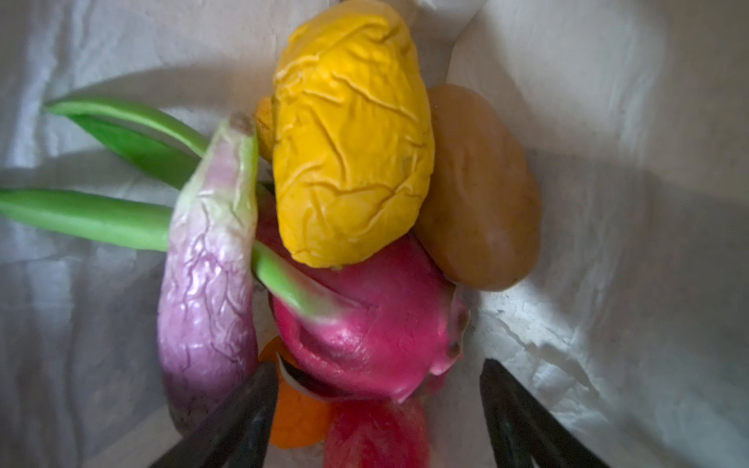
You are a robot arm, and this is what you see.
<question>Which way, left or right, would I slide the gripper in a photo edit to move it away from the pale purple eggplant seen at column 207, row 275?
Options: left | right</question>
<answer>right</answer>
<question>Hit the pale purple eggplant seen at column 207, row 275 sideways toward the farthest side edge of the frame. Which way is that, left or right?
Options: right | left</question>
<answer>right</answer>
